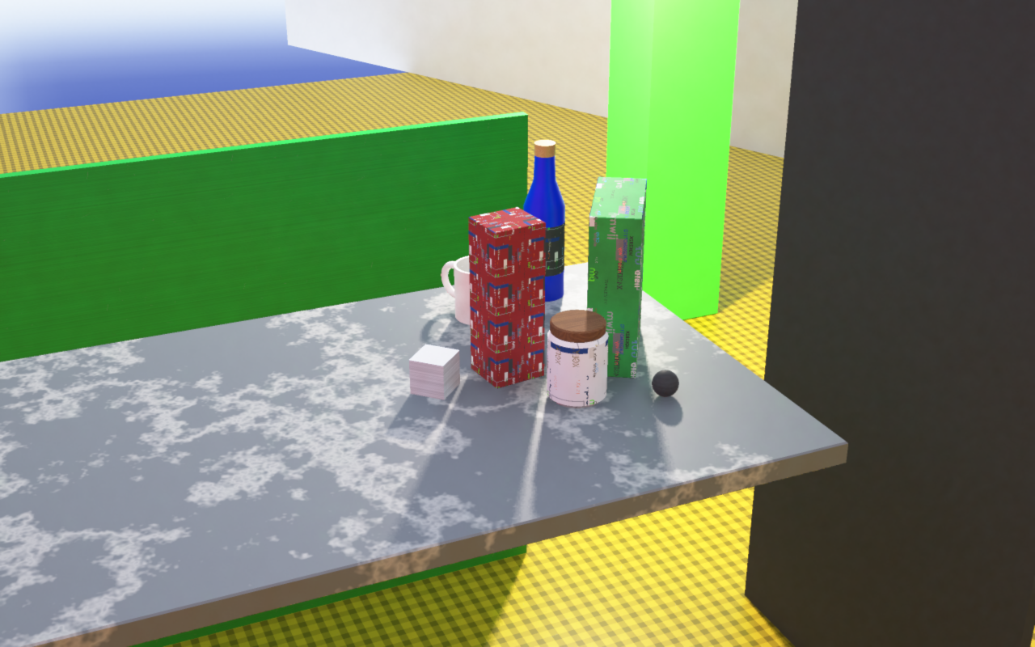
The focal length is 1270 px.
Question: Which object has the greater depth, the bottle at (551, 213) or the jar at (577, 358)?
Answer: The bottle.

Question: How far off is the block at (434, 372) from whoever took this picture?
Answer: 1.57 m.

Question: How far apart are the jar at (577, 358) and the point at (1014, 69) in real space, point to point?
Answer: 0.66 m.

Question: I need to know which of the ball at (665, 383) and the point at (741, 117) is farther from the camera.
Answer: The point at (741, 117).

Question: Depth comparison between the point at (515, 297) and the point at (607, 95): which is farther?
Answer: The point at (607, 95).

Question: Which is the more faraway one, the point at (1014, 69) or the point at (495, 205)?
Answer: The point at (495, 205).

